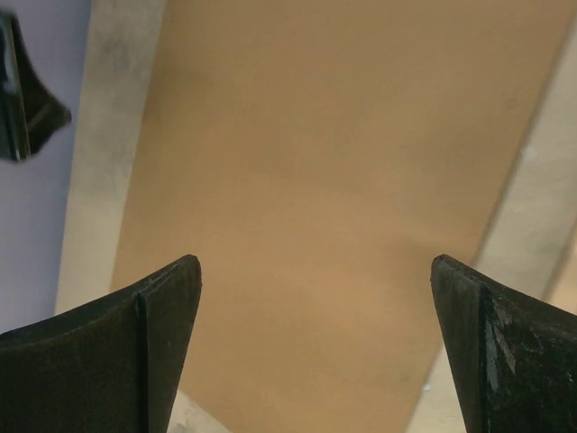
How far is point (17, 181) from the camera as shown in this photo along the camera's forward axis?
0.448 m

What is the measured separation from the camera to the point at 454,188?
0.220 meters

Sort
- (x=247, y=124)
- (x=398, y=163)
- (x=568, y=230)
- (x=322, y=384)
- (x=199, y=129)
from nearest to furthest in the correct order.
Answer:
(x=568, y=230), (x=398, y=163), (x=322, y=384), (x=247, y=124), (x=199, y=129)

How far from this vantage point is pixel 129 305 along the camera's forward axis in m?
0.098

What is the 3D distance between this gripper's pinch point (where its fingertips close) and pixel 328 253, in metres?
0.121

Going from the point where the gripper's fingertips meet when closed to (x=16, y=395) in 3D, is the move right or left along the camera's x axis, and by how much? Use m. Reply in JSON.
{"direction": "left", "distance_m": 0.052}

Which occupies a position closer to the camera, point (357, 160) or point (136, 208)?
point (357, 160)

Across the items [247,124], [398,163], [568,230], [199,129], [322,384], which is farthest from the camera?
[199,129]

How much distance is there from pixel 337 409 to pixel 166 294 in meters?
0.201

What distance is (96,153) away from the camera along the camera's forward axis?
16.12 inches

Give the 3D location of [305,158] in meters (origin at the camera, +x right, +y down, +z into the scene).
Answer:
(0.012, -0.041, 0.275)

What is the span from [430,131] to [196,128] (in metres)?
0.191

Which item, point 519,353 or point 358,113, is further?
point 358,113

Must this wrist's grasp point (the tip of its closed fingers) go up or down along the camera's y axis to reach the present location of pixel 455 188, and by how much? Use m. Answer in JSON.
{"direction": "up", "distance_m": 0.034}

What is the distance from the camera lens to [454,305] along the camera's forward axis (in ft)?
0.397

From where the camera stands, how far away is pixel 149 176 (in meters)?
0.367

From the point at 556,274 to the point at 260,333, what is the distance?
20.6 cm

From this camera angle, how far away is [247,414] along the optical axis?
1.036 ft

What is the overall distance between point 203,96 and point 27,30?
23.1cm

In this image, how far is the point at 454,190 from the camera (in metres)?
0.220

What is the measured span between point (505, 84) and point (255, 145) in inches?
6.75

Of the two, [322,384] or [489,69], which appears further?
[322,384]

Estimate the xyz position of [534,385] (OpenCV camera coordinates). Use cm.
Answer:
(5.0, 3.4, 7.5)

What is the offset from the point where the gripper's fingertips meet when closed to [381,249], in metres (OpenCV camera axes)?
(0.049, 0.003, 0.098)

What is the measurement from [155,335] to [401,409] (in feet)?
0.638

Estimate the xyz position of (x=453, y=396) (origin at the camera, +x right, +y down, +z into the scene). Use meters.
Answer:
(0.099, 0.108, 0.225)

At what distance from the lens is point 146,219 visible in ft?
1.216
